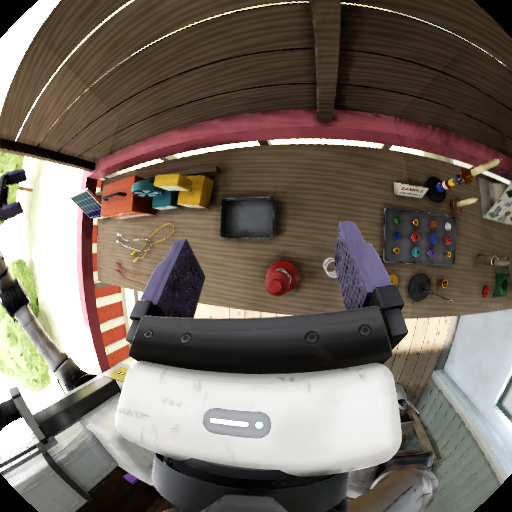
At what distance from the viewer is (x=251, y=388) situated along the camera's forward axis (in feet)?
0.161

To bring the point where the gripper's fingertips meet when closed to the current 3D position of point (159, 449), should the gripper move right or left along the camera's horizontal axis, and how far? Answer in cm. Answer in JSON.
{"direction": "left", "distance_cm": 3.4}

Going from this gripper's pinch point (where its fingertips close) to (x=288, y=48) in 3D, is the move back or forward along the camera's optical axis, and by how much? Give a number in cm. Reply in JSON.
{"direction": "forward", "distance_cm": 16.5}

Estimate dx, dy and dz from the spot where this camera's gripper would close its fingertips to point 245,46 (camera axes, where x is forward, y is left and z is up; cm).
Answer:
(16.4, 3.0, 49.7)

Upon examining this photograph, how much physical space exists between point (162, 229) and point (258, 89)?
709 mm

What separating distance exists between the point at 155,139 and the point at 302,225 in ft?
2.475

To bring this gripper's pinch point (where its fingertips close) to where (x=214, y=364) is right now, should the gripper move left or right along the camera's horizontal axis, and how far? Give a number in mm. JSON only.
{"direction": "left", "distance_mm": 18}

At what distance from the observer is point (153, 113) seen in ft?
1.810

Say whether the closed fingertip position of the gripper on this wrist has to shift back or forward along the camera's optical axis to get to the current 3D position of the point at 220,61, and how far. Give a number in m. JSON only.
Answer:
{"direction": "forward", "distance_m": 0.216}

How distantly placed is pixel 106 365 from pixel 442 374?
2944 millimetres

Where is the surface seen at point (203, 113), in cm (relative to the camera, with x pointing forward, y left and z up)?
(60.0, 19.3, 52.5)

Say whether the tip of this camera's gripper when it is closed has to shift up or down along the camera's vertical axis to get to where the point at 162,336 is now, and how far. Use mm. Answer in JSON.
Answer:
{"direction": "down", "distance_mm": 33}

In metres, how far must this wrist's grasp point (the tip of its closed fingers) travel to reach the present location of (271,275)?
0.459

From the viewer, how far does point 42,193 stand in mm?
4212

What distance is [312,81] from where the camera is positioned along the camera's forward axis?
0.412 metres

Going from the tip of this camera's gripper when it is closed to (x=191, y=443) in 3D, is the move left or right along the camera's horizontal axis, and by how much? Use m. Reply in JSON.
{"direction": "left", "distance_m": 0.023}

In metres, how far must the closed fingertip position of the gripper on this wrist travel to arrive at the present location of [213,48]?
0.537

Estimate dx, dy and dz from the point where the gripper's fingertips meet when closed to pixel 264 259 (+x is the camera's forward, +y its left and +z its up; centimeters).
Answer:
(62.2, -2.7, -1.5)

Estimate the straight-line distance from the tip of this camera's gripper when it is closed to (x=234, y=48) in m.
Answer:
0.529

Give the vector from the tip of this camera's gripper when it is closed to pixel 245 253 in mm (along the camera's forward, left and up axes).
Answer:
(640, 45, 7)
